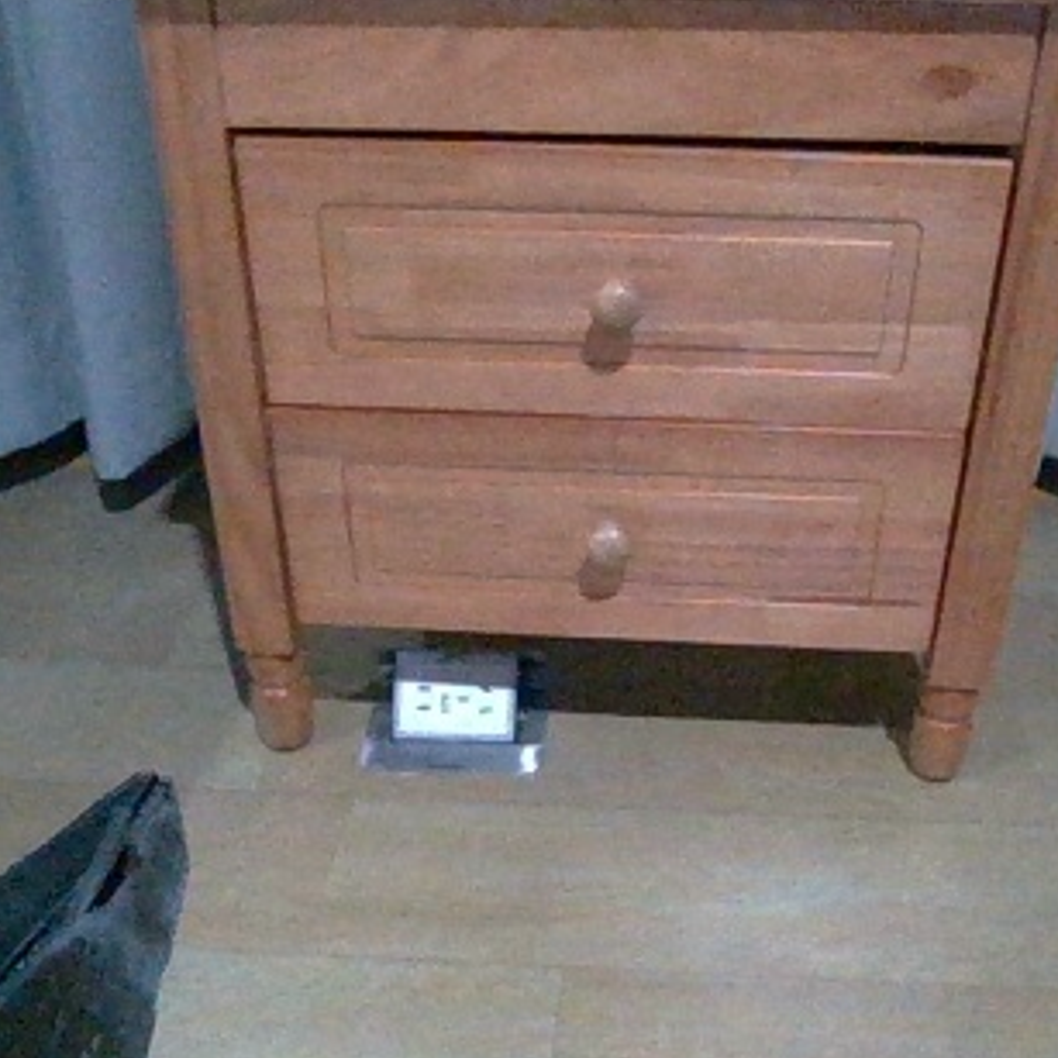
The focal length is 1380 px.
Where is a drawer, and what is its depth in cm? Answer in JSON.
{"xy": [439, 277], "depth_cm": 65.7}
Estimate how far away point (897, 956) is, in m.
0.74
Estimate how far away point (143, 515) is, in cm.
113.7
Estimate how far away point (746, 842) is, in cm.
81.9
